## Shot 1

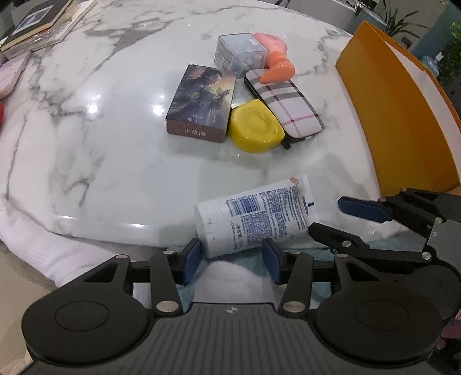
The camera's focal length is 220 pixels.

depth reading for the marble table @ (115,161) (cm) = 17
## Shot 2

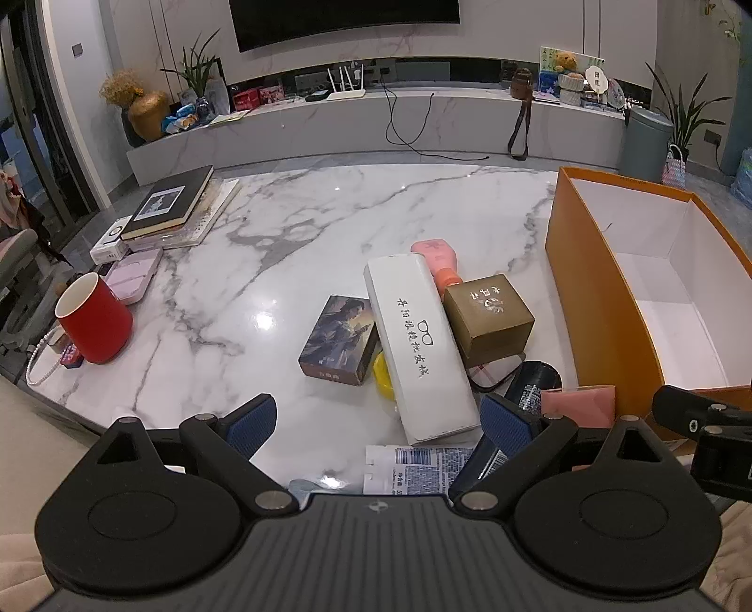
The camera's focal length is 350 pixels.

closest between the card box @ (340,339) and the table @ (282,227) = card box
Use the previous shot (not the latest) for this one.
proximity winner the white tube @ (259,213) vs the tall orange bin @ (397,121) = white tube
